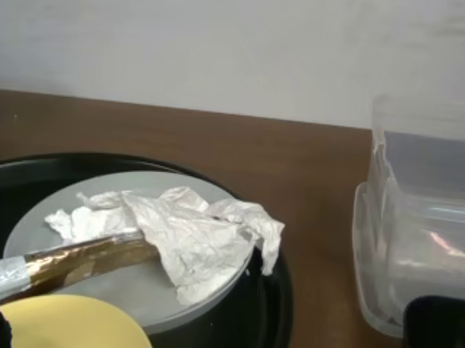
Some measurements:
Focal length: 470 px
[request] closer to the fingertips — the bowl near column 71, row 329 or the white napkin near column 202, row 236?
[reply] bowl
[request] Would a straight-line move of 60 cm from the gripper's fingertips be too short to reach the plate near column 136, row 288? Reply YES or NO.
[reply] NO
